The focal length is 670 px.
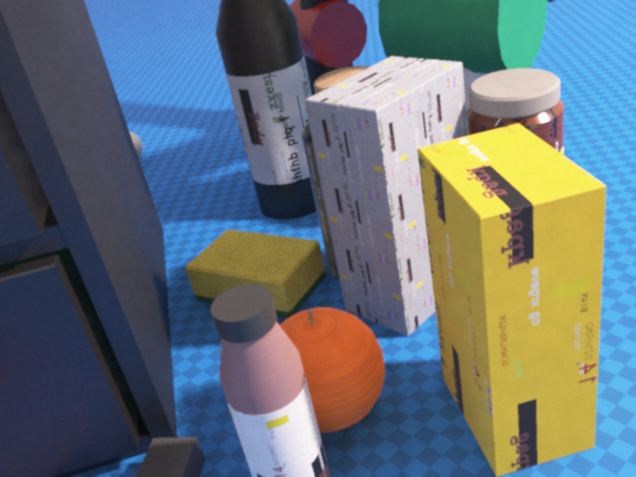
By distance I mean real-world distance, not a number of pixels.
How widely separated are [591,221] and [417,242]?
0.575 feet

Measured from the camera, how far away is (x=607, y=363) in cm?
42.8

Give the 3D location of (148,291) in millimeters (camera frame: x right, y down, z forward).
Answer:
(-124, 39, 490)

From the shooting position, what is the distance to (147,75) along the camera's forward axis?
4.191 ft

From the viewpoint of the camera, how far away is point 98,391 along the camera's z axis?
15.35 inches

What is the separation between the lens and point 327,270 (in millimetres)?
582

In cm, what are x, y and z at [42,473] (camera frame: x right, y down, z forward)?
(-16.8, 14.3, 40.8)

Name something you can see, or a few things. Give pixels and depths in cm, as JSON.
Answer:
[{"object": "bottle", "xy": [266, 387], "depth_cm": 32.5}, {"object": "sponge", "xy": [259, 265], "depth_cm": 53.8}, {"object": "box", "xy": [516, 291], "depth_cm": 30.9}]

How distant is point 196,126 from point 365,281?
0.562 metres

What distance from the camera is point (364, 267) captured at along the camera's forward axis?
48.2 centimetres

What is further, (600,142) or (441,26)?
(600,142)

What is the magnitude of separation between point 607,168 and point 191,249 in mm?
416

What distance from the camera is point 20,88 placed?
12.41 inches

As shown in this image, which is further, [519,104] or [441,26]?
[441,26]

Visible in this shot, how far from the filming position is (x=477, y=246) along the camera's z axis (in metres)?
0.299

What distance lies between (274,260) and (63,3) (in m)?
0.244

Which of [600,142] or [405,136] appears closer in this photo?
[405,136]

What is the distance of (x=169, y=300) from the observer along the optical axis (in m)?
0.586
